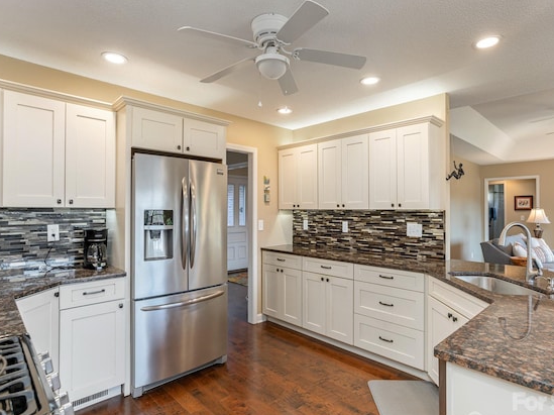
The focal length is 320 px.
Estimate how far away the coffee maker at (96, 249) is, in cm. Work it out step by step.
Endpoints: (95, 229), (95, 269)
Physical span ≈ 33.4 cm
Span in pixels = 269 - 229 = 40 px
Depth = focal length · physical span / span in pixels = 320 · 33.4 / 40 = 267.2 cm
